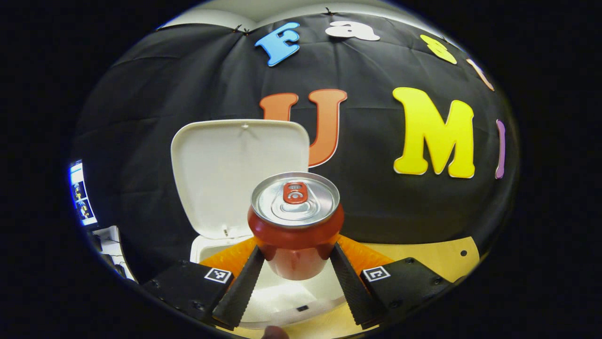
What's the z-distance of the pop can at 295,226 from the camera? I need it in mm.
~78 mm

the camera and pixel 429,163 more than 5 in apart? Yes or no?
yes

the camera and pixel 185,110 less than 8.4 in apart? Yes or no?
no

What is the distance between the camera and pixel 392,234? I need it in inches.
~17 in

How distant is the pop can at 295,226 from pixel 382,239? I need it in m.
~0.54 m

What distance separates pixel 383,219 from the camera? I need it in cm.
~42 cm

